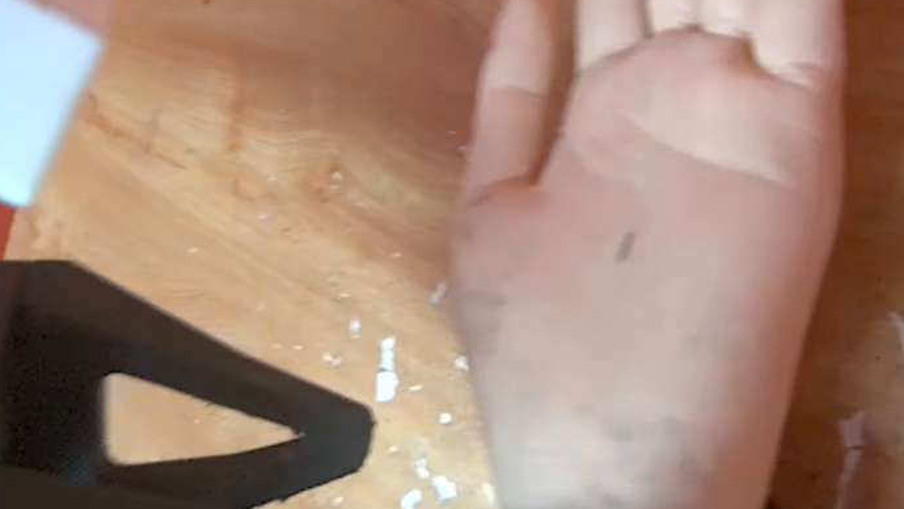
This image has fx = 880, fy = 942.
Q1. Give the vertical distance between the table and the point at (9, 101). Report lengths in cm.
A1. Its height is 15.1 centimeters.

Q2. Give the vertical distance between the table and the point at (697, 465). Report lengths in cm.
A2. Its height is 4.2 centimeters.

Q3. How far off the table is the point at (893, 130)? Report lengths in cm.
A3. It's 0.0 centimeters up.

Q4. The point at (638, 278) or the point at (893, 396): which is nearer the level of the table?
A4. The point at (893, 396) is lower.

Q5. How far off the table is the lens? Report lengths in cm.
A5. It's 18.1 centimeters up.

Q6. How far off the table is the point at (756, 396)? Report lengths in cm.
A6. Its height is 3.5 centimeters.

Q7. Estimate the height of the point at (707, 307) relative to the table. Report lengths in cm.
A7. It's 4.1 centimeters up.

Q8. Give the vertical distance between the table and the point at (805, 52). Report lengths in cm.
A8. Its height is 2.9 centimeters.

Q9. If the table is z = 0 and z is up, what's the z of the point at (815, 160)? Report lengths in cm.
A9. It's 2.8 centimeters up.

